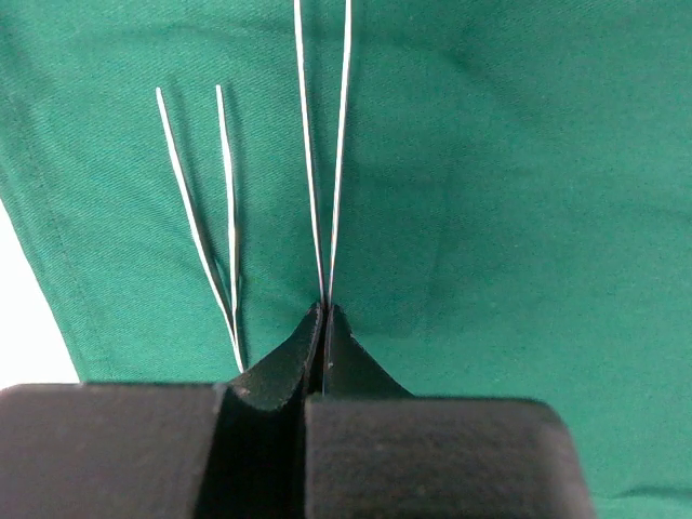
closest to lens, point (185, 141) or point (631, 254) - Point (185, 141).
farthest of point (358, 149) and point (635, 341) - Point (635, 341).
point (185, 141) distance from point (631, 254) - 150 mm.
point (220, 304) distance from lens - 146 mm.
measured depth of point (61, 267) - 141 mm.
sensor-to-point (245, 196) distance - 130 mm.
